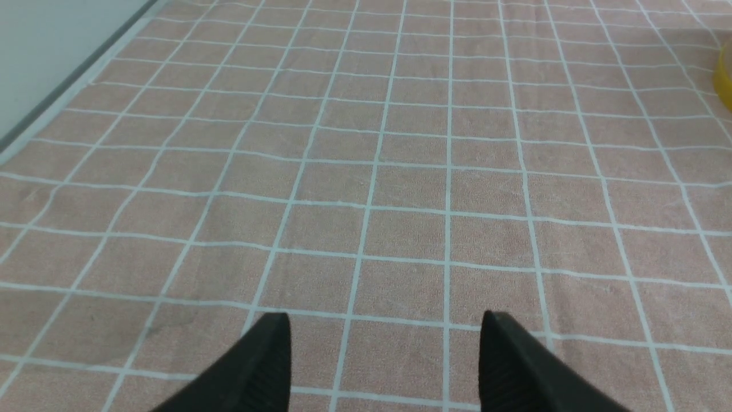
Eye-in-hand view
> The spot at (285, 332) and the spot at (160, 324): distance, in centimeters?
The distance is about 17.6 cm.
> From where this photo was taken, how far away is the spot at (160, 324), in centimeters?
It's roughly 25.7 cm from the lens.
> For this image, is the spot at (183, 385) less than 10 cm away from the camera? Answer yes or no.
no
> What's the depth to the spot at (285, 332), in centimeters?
The camera is 10.6 cm from the spot at (285, 332).
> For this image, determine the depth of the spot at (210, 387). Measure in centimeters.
I'd say 8.2 cm.
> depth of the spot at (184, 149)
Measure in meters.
0.360 m or so.
